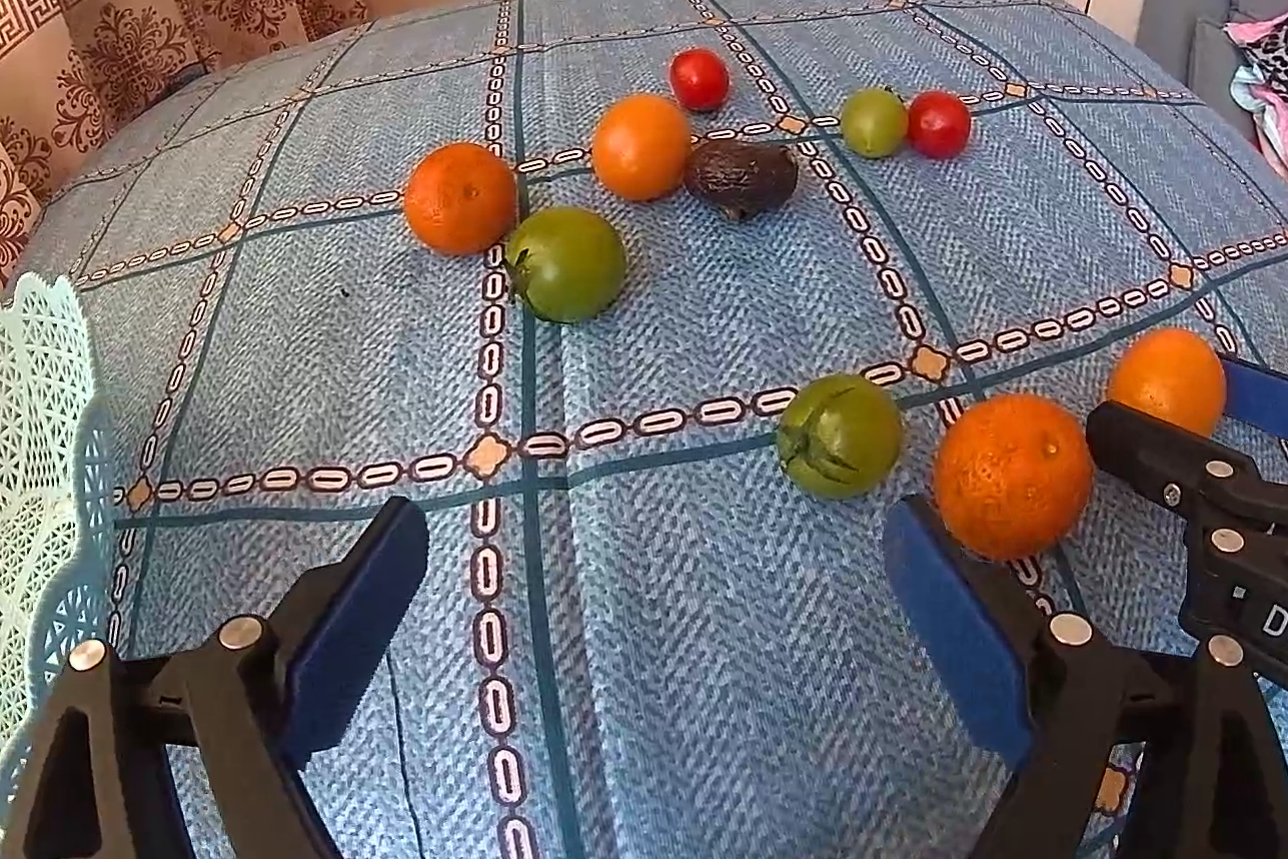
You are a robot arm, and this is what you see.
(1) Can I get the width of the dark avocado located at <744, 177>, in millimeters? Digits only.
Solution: 25
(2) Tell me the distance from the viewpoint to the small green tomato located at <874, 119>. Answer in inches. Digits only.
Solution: 8.5
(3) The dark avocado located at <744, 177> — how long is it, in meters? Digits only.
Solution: 0.036
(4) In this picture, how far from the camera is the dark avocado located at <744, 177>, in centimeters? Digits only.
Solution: 18.7
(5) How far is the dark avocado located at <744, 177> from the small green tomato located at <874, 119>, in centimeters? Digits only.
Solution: 7.2
